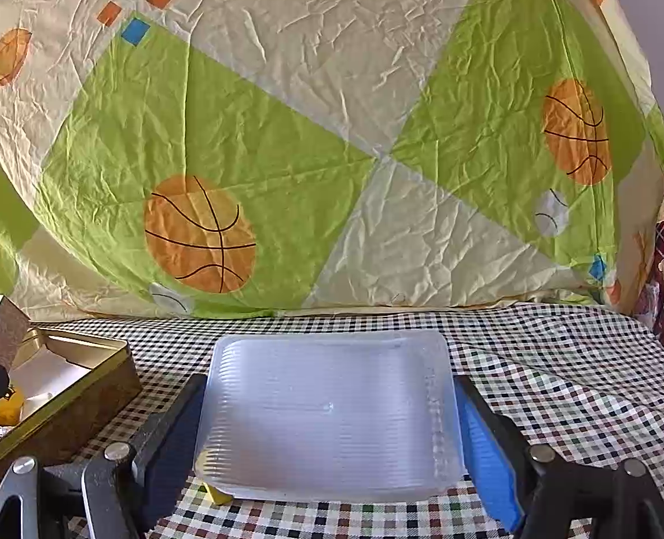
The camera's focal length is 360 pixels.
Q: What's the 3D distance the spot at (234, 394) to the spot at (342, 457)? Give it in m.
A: Straight-line distance, the spot at (234, 394) to the spot at (342, 457): 0.038m.
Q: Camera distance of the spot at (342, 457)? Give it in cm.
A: In camera coordinates, the spot at (342, 457) has a depth of 9.0cm.
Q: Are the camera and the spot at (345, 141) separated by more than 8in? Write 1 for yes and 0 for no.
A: 1
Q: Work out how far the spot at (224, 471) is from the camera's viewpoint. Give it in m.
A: The distance from the camera to the spot at (224, 471) is 0.087m.
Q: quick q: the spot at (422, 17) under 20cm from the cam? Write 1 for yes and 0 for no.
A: 0
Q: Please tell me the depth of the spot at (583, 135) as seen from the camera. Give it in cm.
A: The camera sees the spot at (583, 135) at a depth of 39.8cm.
